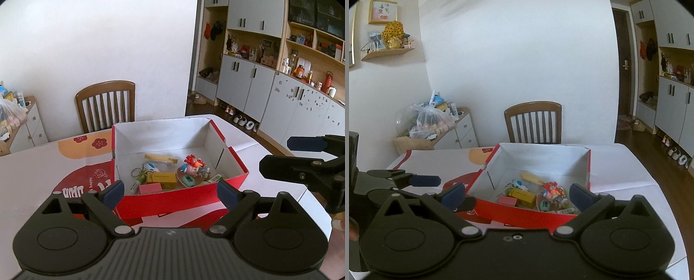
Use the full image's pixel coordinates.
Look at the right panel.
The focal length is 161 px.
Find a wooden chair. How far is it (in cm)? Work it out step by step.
Location: (534, 123)
Endpoints: (505, 122), (561, 122)
Size in the image = 561 - 505 = 56 px
Actual size: about 44.5 cm
Distance = focal length * actual size / size in the image = 161 * 44.5 / 56 = 127.9 cm
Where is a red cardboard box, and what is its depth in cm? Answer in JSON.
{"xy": [532, 219], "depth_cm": 30.8}
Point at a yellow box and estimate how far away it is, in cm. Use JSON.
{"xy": [523, 195], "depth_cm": 40.9}
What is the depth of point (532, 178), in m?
0.46
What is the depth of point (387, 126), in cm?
76.9
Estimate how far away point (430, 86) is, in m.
1.24
